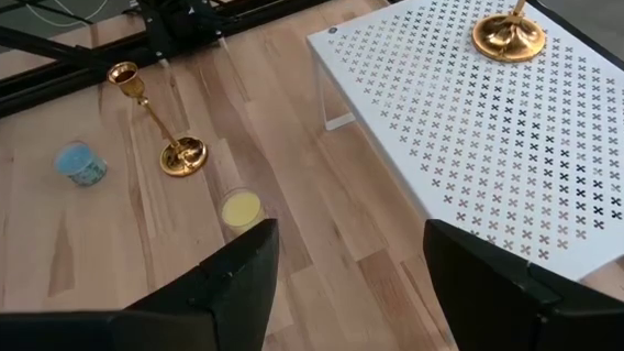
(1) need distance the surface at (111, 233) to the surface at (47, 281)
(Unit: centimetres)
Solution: 8.6cm
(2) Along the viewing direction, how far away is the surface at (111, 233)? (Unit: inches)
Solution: 18.2in
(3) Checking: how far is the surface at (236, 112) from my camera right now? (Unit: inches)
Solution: 21.6in
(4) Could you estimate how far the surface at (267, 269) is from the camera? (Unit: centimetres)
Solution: 9.0cm
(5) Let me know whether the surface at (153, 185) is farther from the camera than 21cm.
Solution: yep
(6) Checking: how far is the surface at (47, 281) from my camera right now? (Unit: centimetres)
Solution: 43.8cm
